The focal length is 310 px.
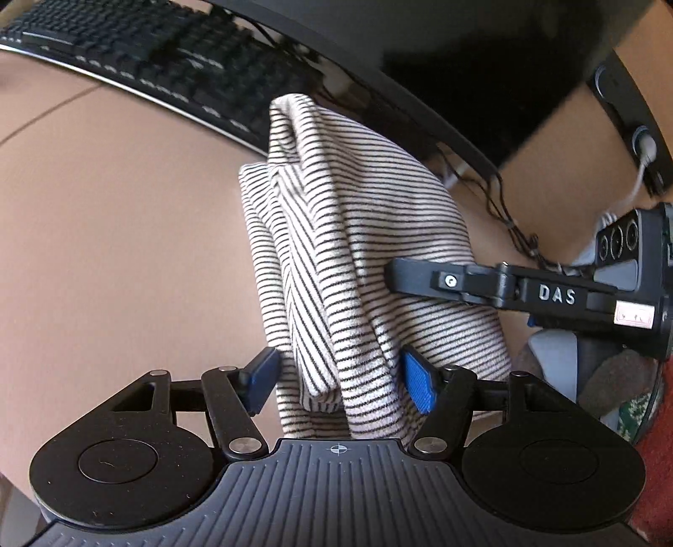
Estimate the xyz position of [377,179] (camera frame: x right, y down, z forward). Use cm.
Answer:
(2.3, -5.6, 16.1)

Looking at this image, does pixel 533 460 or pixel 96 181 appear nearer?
pixel 533 460

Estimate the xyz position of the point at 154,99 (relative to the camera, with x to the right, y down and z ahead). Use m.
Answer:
(-0.142, -0.146, 0.191)

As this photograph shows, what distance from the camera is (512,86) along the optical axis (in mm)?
201

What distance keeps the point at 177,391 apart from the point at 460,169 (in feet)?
1.296

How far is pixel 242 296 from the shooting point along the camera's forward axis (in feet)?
0.562

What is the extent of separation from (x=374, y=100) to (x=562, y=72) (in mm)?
257

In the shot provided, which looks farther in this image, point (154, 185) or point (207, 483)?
point (154, 185)

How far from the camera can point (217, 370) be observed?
3.89 inches

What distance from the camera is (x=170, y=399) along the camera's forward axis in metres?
0.078

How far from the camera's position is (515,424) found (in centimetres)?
6.4

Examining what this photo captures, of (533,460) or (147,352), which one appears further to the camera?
(147,352)

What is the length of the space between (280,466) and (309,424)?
81 mm

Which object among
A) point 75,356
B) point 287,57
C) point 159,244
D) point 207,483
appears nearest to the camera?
point 207,483

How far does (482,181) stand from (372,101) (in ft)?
0.674

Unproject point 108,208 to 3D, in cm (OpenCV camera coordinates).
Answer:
(-12.9, -4.4, 14.4)

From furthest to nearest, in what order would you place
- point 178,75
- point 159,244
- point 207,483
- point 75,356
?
1. point 178,75
2. point 159,244
3. point 75,356
4. point 207,483

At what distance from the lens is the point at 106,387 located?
106mm

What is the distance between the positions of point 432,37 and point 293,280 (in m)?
0.228

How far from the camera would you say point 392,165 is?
0.563ft

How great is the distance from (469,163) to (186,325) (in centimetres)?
26.1

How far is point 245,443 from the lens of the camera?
6.3cm

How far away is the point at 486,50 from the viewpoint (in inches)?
7.32
